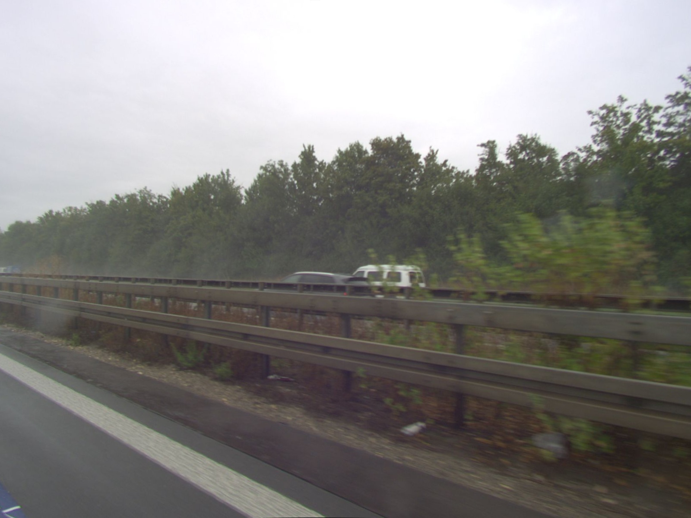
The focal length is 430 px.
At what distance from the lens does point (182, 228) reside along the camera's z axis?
52.5 meters

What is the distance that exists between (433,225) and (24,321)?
2537cm

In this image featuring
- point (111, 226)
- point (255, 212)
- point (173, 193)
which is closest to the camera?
point (255, 212)

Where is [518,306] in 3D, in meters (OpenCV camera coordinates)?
(1.39, 0.38, 3.60)

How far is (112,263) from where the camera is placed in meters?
60.8

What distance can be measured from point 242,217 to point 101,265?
34336mm

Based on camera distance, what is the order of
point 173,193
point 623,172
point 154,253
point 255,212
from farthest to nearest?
point 173,193
point 154,253
point 255,212
point 623,172

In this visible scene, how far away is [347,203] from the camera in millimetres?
38329

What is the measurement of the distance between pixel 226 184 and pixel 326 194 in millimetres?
14211

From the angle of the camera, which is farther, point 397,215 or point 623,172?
point 397,215

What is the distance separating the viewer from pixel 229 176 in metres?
52.1

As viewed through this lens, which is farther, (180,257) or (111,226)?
(111,226)

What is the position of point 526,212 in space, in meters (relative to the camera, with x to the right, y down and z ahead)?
(11.22, -2.82, 27.56)

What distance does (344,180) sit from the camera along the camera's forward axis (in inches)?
1500

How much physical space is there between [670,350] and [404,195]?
3478 centimetres

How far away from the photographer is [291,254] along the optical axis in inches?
1655

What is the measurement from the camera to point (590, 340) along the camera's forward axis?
3.48 m

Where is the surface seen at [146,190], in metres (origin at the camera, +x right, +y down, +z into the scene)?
(-31.12, -10.37, 65.32)

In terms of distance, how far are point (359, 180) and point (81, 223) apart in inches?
2315

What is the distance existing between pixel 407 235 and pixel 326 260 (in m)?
8.17

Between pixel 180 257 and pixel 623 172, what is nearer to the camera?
pixel 623 172

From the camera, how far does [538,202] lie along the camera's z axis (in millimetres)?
26752

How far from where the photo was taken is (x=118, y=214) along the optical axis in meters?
66.6
